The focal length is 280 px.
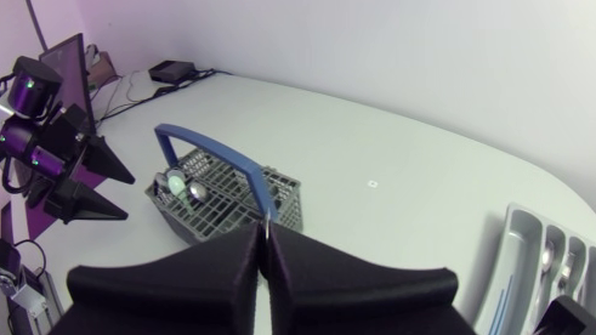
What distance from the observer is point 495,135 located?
0.565 meters

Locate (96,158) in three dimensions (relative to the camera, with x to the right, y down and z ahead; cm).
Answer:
(-27.6, -1.0, 30.8)

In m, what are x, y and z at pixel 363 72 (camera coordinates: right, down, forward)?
(0.183, -0.256, 0.706)

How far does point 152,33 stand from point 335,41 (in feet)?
3.472

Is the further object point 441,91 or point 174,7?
point 174,7

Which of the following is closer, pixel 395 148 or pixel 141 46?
pixel 395 148

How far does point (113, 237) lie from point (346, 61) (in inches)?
28.72

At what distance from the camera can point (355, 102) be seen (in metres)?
0.767

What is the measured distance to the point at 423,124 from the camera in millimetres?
663

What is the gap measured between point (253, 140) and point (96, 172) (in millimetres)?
412

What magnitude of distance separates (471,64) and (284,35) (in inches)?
21.27

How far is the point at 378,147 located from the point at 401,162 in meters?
0.068

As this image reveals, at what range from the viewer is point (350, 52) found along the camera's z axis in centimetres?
68.9

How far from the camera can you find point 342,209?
19.62 inches

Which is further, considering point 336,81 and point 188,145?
point 336,81

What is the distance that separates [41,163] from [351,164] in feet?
1.801

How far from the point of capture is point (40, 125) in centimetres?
21.5

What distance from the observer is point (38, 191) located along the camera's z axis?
57.1 centimetres

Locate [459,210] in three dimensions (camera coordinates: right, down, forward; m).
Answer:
(0.310, 0.084, 0.459)

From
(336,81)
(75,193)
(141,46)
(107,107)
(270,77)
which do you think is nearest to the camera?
(75,193)

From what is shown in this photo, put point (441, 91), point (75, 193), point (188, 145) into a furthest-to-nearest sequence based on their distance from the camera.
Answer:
point (188, 145) → point (441, 91) → point (75, 193)

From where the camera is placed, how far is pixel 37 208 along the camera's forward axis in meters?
0.554

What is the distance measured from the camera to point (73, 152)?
0.250 metres
